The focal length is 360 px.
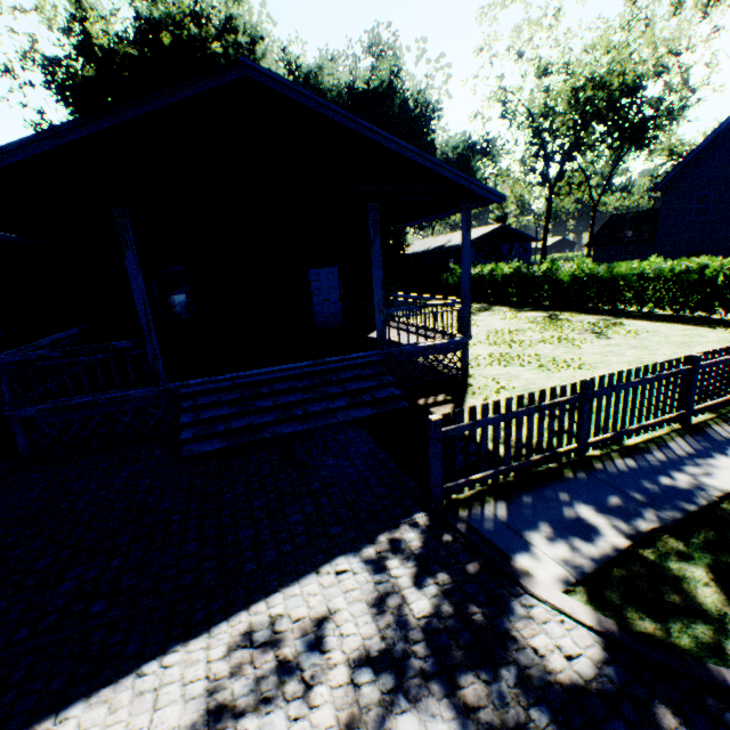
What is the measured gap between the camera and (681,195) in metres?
24.9

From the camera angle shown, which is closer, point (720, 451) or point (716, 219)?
point (720, 451)

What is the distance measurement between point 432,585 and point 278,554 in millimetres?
1765

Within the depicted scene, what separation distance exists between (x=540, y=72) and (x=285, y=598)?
48309mm

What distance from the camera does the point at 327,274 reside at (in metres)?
13.2

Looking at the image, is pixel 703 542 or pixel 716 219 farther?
pixel 716 219

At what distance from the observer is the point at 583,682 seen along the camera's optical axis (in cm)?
269

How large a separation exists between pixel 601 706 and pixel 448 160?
46.4 metres

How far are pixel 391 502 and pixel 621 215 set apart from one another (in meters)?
36.9

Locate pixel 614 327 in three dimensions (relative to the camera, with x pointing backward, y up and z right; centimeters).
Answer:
(-1461, 148, 998)

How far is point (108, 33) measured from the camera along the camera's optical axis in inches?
1388

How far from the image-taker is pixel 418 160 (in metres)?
7.82

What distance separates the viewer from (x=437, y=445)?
448cm

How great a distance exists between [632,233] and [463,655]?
35.0 metres

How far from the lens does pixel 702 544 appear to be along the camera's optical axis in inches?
148

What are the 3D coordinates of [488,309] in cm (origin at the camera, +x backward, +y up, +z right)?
(-2236, 339, 758)

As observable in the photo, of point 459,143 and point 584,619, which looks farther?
point 459,143

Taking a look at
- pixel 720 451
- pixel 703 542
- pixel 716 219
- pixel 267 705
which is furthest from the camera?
pixel 716 219

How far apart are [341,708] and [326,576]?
4.11 feet

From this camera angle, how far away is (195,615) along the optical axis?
3.51 m

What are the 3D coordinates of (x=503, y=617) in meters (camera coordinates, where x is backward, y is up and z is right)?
(-3.21, -2.22, 1.22)

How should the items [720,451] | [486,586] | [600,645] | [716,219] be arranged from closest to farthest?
[600,645] < [486,586] < [720,451] < [716,219]

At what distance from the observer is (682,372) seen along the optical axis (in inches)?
238
